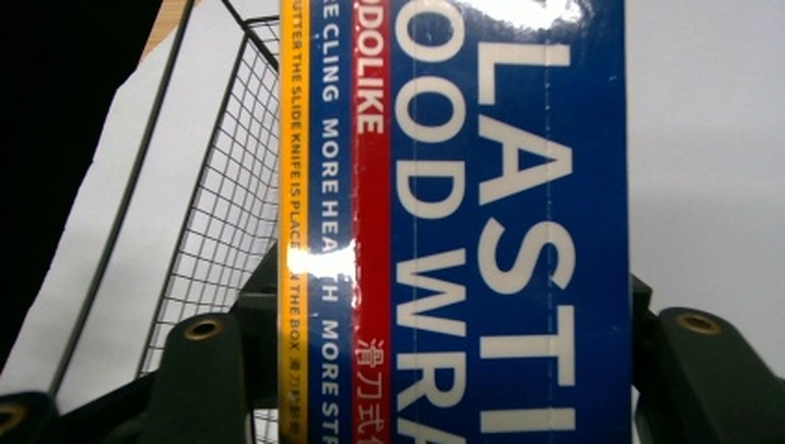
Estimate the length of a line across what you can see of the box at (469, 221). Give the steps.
Physical span ~ 4.9 cm
Endpoints: (280, 221), (626, 221)
Apparent span = 626 - 280 = 346 px
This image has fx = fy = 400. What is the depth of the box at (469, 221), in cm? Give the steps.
Depth = focal length * physical span / apparent span = 400 * 4.9 / 346 = 5.7 cm
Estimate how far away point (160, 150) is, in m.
0.356
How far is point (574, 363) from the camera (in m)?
0.058
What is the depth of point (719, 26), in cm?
25.5
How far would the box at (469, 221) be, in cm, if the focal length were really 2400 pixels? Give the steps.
Depth = focal length * physical span / apparent span = 2400 * 4.9 / 346 = 34.0 cm
